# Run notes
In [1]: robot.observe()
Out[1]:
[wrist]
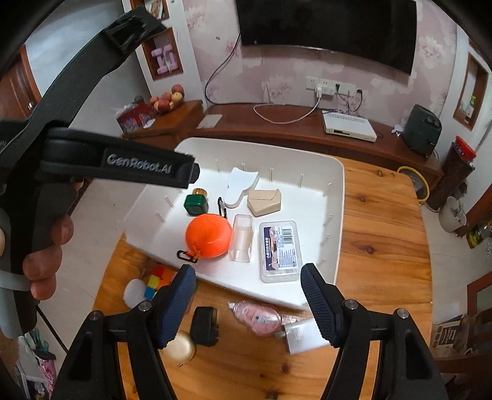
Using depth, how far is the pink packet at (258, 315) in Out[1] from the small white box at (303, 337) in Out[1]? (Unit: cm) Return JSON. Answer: {"estimate_cm": 6.8}
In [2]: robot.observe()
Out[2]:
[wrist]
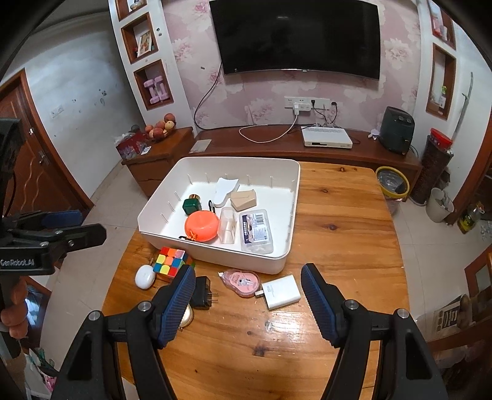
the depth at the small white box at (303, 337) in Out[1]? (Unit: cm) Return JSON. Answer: {"estimate_cm": 20.3}
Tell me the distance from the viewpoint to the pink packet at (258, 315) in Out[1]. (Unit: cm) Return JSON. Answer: {"estimate_cm": 23.4}
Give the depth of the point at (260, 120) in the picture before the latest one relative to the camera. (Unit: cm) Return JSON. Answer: {"estimate_cm": 104.9}
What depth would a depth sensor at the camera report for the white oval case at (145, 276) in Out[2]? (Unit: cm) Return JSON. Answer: {"estimate_cm": 33.4}
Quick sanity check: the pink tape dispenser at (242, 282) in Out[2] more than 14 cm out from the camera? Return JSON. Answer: {"estimate": true}
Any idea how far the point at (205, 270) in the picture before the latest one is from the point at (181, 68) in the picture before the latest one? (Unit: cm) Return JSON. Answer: {"estimate_cm": 133.2}
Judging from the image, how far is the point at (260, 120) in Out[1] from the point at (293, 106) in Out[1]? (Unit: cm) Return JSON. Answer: {"estimate_cm": 30.8}
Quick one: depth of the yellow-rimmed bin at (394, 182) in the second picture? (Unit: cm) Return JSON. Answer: {"estimate_cm": 94.5}
